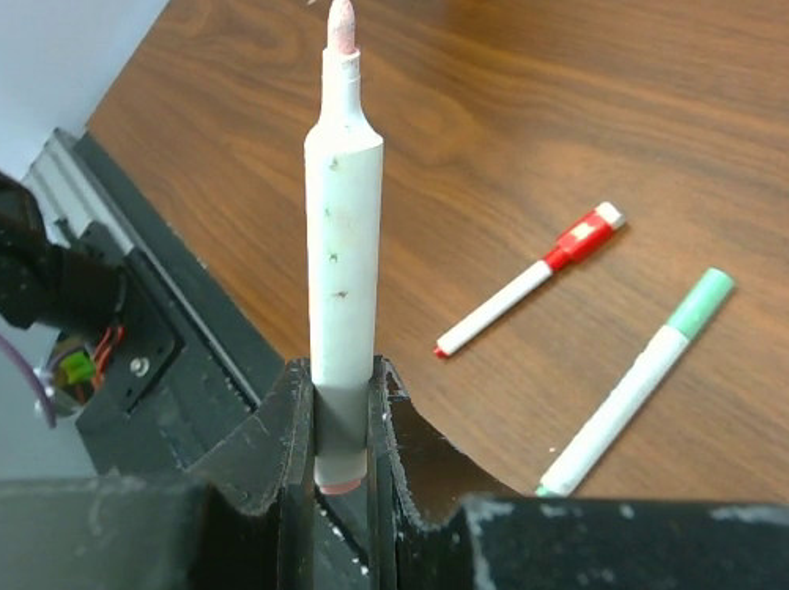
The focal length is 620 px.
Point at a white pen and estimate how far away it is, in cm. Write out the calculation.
Pixel: (344, 151)
Opposite edges: (307, 244), (377, 244)
Size in pixels = 377 - 307 = 70 px
Physical size ≈ 1.2 cm
Distance from the camera = focal length * physical size / size in pixels = 620 * 1.2 / 70 = 10.6 cm
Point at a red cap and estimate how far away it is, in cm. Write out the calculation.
Pixel: (599, 225)
Opposite edges: (550, 265), (618, 209)
Size in pixels = sqrt((618 - 550)^2 + (265 - 209)^2) = 88 px
Physical size ≈ 4.0 cm
Distance from the camera = focal length * physical size / size in pixels = 620 * 4.0 / 88 = 28.2 cm
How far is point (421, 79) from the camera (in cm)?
40.1
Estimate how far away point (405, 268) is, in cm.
36.1
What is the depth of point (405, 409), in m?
0.108
